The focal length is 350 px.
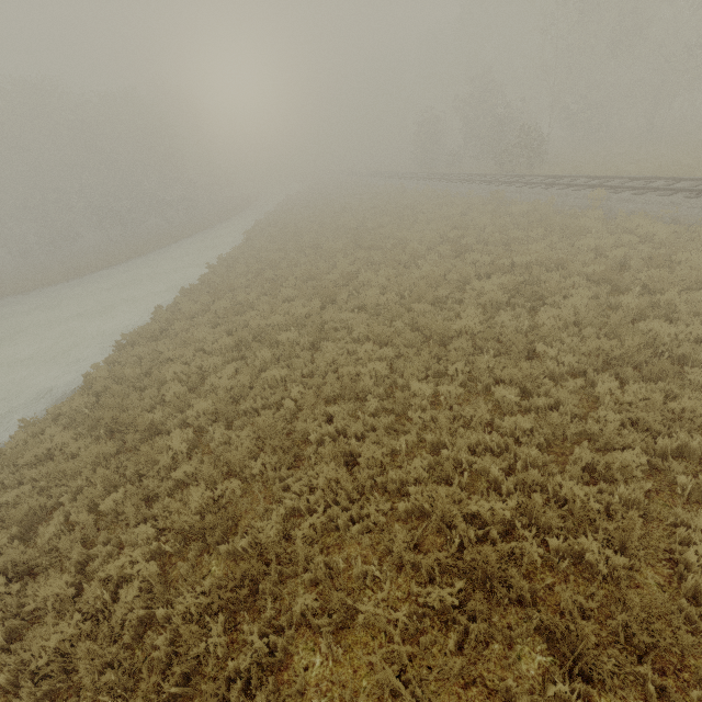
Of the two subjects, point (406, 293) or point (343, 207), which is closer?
point (406, 293)

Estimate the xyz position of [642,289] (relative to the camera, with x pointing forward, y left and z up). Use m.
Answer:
(9.42, -7.82, 1.66)

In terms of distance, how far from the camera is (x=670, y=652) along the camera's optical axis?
141 inches

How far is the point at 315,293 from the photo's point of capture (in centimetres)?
1363

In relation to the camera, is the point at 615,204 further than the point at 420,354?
Yes

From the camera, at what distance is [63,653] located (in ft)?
14.8

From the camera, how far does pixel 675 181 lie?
1462cm

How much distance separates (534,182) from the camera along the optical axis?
772 inches

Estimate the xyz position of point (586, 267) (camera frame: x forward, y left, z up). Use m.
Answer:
(10.87, -7.28, 2.60)

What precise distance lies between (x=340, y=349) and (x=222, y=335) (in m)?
4.88

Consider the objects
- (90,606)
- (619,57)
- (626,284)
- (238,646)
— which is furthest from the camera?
(619,57)

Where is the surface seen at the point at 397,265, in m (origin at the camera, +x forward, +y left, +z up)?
(13.52, -1.80, 3.28)

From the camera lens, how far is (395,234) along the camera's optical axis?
18.5 meters

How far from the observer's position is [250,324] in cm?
1179

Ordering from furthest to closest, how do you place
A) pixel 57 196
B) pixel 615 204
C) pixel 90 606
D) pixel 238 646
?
pixel 57 196 > pixel 615 204 > pixel 90 606 > pixel 238 646

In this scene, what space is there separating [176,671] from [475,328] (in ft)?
26.6

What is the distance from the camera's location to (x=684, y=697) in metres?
3.31

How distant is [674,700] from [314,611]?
3656mm

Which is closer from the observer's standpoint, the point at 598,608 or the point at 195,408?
the point at 598,608

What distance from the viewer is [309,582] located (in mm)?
4824

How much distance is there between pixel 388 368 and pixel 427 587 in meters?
4.98

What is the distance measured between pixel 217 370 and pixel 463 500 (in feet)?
24.8
